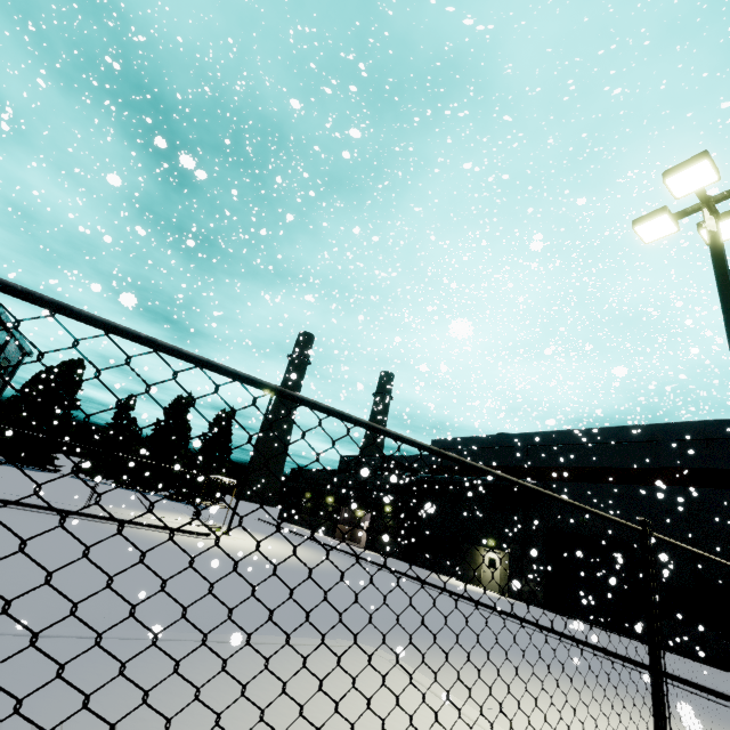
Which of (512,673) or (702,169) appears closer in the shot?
(702,169)

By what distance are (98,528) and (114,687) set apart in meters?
14.8

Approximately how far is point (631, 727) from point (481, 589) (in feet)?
59.7

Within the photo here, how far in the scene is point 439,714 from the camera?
18.5 ft

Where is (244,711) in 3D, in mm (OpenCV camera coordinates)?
(-1507, 4335, 4570)

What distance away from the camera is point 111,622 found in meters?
6.92

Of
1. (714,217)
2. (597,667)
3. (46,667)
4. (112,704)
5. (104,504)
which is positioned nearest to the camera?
(112,704)

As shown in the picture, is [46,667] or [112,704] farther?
[46,667]

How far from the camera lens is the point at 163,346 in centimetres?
126

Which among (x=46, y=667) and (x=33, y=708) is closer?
(x=33, y=708)

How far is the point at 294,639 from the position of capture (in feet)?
23.9

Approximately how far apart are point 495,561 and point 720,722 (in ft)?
56.5

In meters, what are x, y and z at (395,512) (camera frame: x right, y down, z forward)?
(2.92, 14.29, 35.31)

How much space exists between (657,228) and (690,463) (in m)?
17.3

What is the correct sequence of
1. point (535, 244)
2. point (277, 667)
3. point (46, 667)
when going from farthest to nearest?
point (277, 667)
point (46, 667)
point (535, 244)

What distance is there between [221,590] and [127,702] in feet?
24.0

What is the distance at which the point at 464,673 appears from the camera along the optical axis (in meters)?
8.53

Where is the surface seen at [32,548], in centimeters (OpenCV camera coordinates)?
(-971, 535, 1066)

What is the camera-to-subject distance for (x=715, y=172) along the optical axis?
22.3ft

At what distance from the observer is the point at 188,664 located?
5414mm

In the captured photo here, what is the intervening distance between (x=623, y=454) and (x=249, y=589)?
857 inches

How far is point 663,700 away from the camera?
2.60m

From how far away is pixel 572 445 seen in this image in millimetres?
24500
